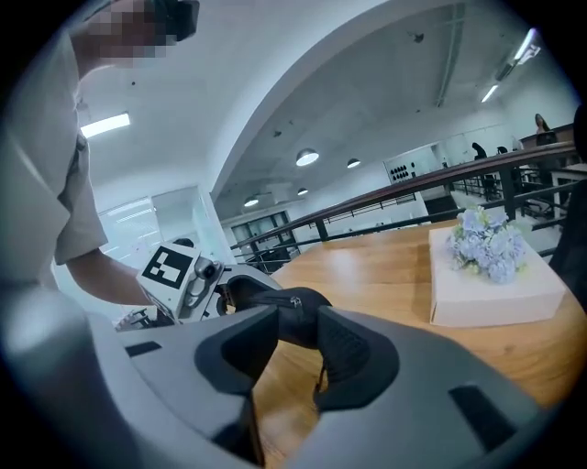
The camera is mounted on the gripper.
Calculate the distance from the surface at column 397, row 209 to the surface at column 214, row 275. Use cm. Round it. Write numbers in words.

five hundred ninety centimetres

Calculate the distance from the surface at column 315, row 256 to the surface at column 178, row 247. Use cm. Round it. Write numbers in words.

sixty-six centimetres

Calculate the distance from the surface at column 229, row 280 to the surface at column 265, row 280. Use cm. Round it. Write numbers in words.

five centimetres

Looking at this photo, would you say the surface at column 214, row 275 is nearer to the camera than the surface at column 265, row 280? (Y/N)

Y

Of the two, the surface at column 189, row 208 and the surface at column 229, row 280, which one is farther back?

the surface at column 189, row 208

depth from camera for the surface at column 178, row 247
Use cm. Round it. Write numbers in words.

sixteen centimetres

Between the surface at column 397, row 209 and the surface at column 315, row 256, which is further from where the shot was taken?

the surface at column 397, row 209

